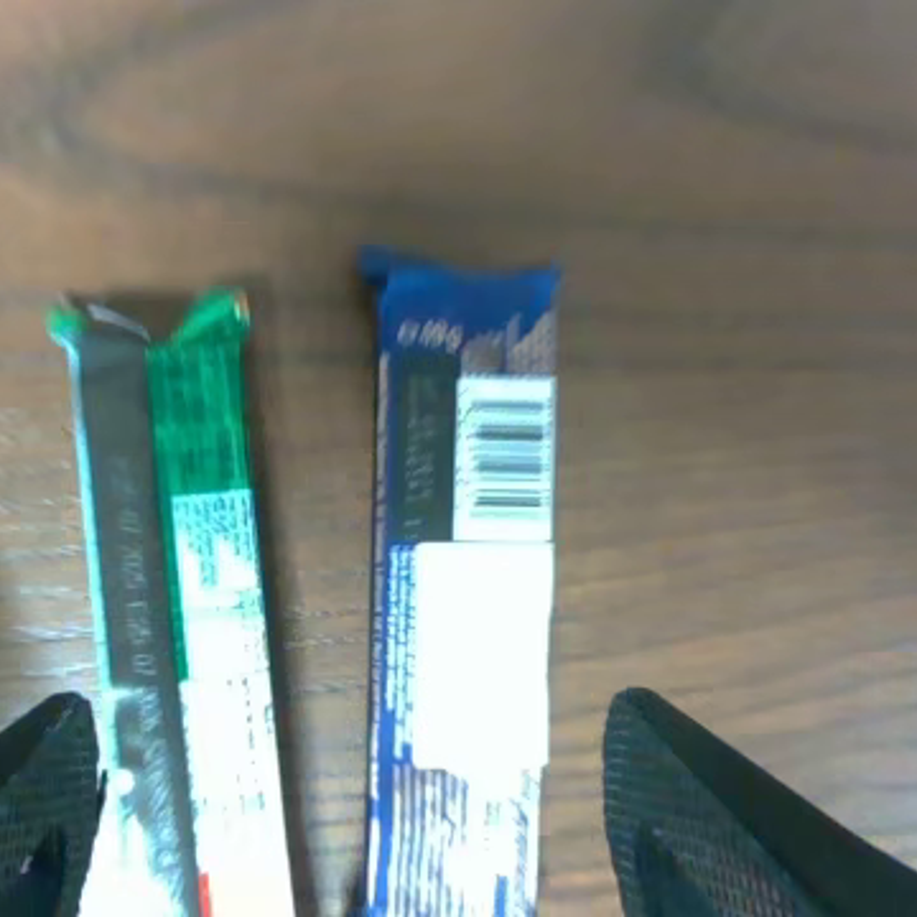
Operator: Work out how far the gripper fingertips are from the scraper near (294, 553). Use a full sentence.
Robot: I can't see the scraper here.
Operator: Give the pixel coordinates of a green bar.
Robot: (169, 666)
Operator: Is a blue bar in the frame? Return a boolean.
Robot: true
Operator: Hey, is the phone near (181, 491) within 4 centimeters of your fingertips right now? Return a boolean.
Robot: The camera can't see the phone from here.
